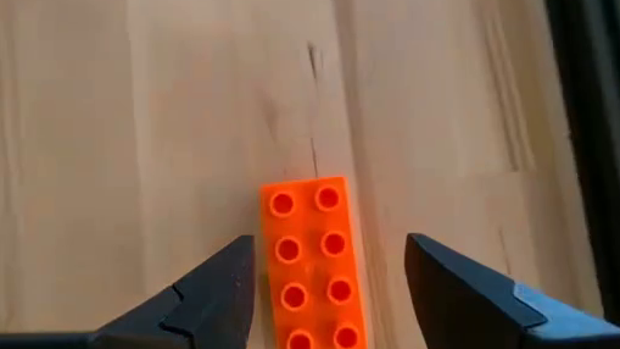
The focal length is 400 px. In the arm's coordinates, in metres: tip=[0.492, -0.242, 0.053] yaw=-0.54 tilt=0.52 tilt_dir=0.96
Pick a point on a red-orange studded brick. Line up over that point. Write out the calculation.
Red-orange studded brick: pixel (314, 271)
Where the gripper would land: (323, 250)
Error right in the picture: about -0.003 m
Error up in the picture: about -0.007 m
Picture right, in the arm's axes = (cos(yaw), sin(yaw)) = (cos(-0.54), sin(-0.54)) = (0.858, -0.514)
Picture up, in the arm's axes = (-sin(yaw), cos(yaw)) = (0.514, 0.858)
Move = error right * picture right + error up * picture up = -0.003 * (0.858, -0.514) + (-0.007) * (0.514, 0.858) = (-0.006, -0.004) m
Goal = tip + move = (0.492, -0.242) + (-0.006, -0.004) = (0.486, -0.246) m
Length of the move = sqrt((-0.006)^2 + (-0.004)^2) = 0.007 m
Lined up to begin with (within 0.02 m)? 0.007 < 0.02, so yes
